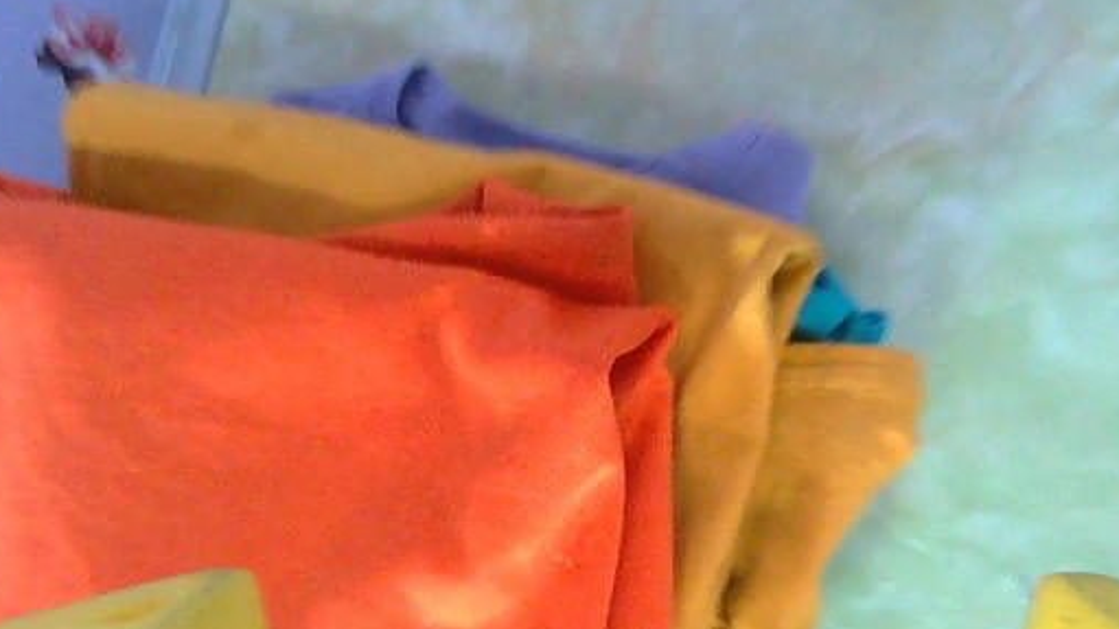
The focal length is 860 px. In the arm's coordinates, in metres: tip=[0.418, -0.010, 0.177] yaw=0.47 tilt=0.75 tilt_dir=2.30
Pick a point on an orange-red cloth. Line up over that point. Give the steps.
Orange-red cloth: at (406, 419)
Spot straight below the gripper: (752, 520)
Offset right in the image ≈ -0.075 m
Offset up in the image ≈ 0.021 m
Image right, in the arm's axes = (cos(yaw), sin(yaw)) = (cos(0.47), sin(0.47)) = (0.892, 0.453)
Image up, in the arm's axes = (-sin(yaw), cos(yaw)) = (-0.453, 0.892)
Move = offset right × image right + offset up × image up = -0.075 × (0.892, 0.453) + 0.021 × (-0.453, 0.892) = (-0.076, -0.015) m
Goal = tip + move = (0.418, -0.010) + (-0.076, -0.015) = (0.342, -0.025) m
Distance to move = √((-0.076)² + (-0.015)²) = 0.077 m
Already lined up (within 0.02 m)? 0.077 ≥ 0.02, so no
